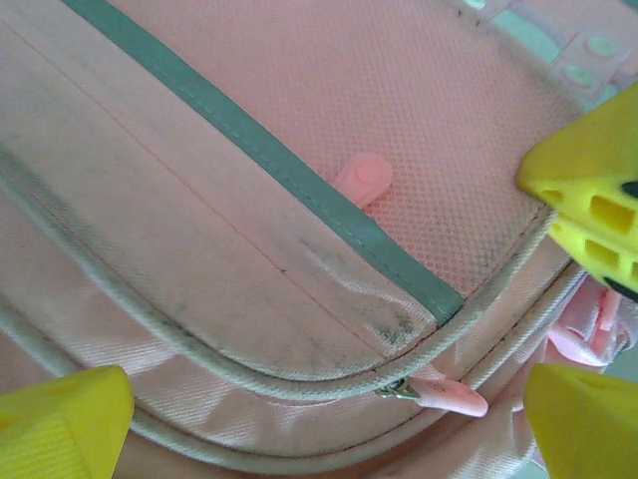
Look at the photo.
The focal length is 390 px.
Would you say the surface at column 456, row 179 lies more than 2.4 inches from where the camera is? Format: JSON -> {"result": true}
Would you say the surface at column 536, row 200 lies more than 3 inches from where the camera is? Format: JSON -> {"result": true}
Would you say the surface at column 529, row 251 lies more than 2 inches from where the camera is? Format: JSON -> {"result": true}
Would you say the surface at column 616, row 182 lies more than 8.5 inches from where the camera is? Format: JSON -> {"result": false}
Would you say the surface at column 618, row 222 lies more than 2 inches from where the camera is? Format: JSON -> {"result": true}
